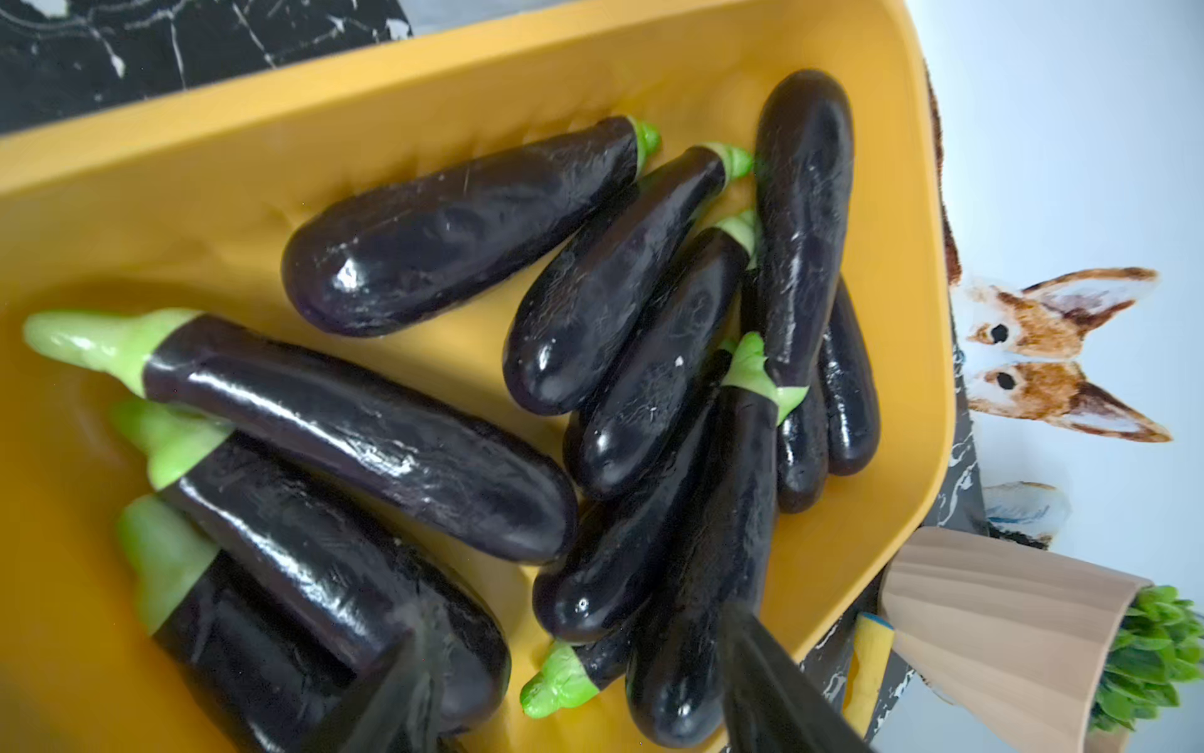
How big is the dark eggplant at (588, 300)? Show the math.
Physical size ≈ 13.0 cm
Edges: (517, 403), (696, 146)
Size in the image = √((696 - 517)² + (403 - 146)²) = 313 px
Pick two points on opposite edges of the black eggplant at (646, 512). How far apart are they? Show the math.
Physical size ≈ 10.0 cm
Edges: (554, 637), (713, 424)
Size in the image = √((713 - 554)² + (637 - 424)²) = 266 px
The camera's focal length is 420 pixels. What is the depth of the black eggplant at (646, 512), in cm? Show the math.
Distance = focal length × physical size / size in the image = 420 × 10.0 / 266 = 15.8 cm
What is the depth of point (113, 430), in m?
0.125
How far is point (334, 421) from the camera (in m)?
0.121
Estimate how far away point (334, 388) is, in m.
0.123
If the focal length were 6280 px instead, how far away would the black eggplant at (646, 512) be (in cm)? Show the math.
Distance = focal length × physical size / size in the image = 6280 × 10.0 / 266 = 236.1 cm
